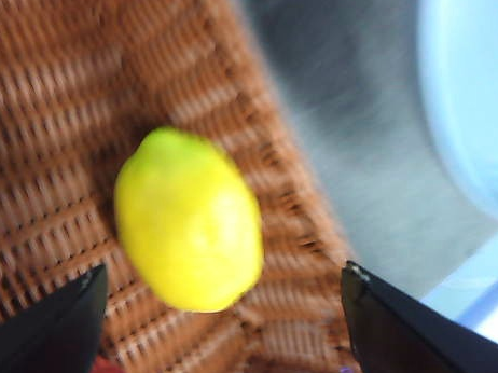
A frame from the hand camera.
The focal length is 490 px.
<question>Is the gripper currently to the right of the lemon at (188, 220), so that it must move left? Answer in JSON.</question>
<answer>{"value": true}</answer>
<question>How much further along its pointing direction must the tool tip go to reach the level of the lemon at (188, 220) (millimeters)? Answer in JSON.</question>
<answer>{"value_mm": 50}</answer>
